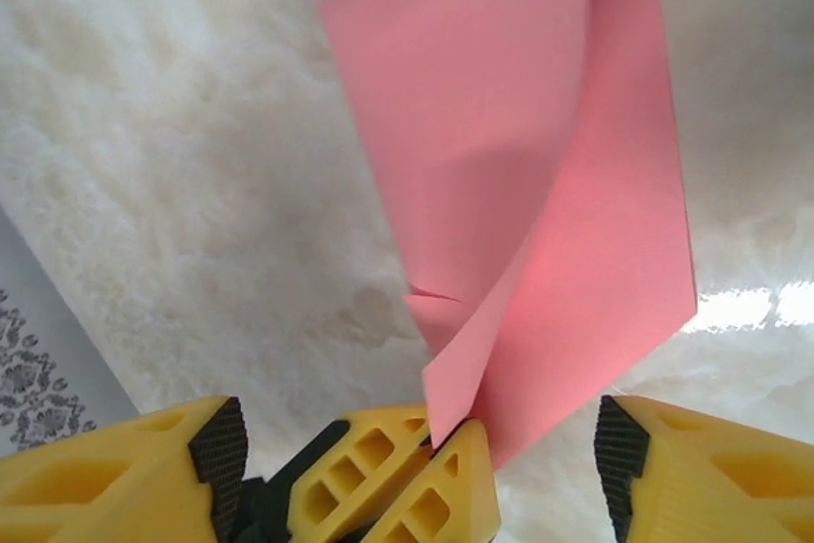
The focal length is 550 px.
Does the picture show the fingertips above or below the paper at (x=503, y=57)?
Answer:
In the picture, the fingertips are below the paper at (x=503, y=57).
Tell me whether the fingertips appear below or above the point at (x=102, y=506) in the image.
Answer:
In the image, the fingertips are above the point at (x=102, y=506).
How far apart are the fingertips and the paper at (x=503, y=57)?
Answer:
90 millimeters in a straight line.
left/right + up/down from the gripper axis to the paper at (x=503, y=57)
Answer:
You'd move 21 millimeters right and 49 millimeters up.
